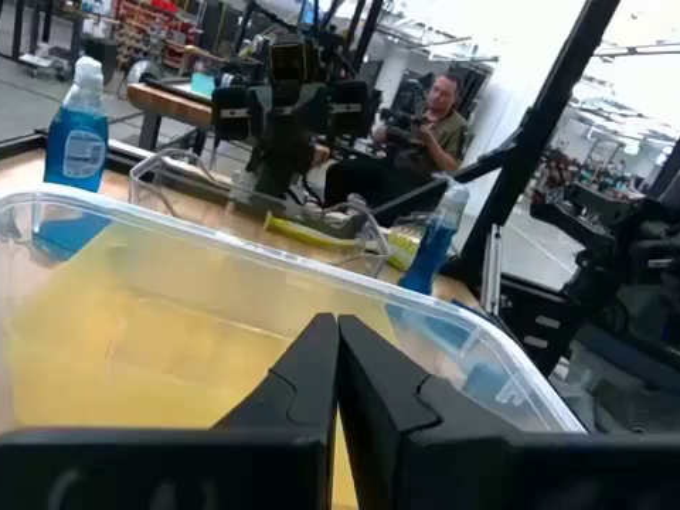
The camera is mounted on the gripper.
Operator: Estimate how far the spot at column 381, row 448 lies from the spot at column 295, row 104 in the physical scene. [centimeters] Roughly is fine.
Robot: 50 centimetres.
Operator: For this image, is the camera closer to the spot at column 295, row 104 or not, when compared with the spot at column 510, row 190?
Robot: Yes.
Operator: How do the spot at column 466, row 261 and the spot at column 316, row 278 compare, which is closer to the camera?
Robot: The spot at column 316, row 278.
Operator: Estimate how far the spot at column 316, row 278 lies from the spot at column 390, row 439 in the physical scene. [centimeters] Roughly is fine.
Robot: 16 centimetres.
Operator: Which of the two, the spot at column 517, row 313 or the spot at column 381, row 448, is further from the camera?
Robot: The spot at column 517, row 313.
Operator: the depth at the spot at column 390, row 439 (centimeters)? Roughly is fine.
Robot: 7 centimetres.
